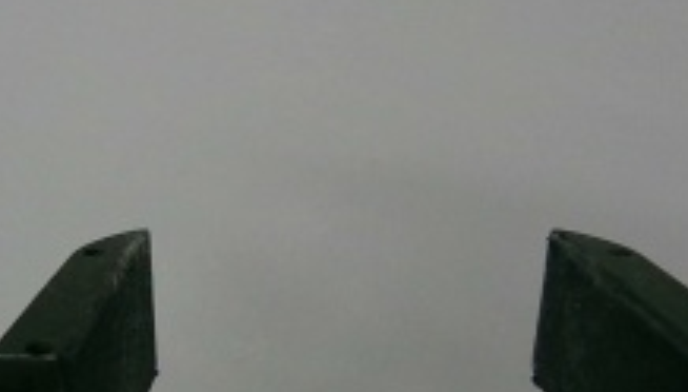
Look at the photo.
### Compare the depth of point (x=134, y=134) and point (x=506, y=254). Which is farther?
Point (x=134, y=134).

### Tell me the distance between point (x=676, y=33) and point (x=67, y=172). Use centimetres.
18 cm.

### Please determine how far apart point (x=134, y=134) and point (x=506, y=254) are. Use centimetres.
11 cm.

